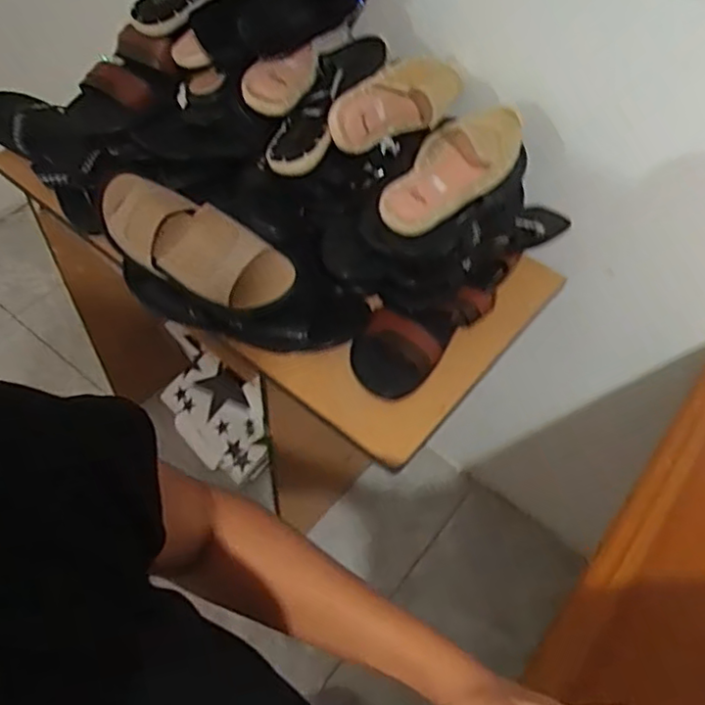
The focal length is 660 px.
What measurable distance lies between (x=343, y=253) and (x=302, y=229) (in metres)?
0.127

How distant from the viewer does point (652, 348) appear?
96.0 cm

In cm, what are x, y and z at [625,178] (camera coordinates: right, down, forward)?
(35.6, -22.7, 86.0)

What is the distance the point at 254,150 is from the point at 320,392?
32.3cm

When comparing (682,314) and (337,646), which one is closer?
(337,646)

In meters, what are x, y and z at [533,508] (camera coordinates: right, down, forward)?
(0.400, 0.346, 1.459)

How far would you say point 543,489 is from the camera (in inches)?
57.24

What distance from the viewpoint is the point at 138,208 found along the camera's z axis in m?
0.851

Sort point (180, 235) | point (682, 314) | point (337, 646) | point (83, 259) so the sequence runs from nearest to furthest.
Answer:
point (337, 646)
point (180, 235)
point (682, 314)
point (83, 259)

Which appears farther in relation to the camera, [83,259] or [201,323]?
[83,259]

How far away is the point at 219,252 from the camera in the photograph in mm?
789

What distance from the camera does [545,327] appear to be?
1017 millimetres

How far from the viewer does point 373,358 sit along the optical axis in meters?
0.814

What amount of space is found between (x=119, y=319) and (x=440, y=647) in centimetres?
113.1

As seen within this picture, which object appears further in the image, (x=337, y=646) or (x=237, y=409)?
(x=237, y=409)

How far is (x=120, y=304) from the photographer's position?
1346mm

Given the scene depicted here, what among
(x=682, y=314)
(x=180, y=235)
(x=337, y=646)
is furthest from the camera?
(x=682, y=314)

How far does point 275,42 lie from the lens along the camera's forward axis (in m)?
0.854

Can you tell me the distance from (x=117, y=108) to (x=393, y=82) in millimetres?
400

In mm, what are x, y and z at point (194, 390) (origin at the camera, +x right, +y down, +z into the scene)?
(-334, 80, 1392)

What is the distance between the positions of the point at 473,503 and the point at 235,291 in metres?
0.928

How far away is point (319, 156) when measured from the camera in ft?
2.447

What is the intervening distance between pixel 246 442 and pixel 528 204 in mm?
713
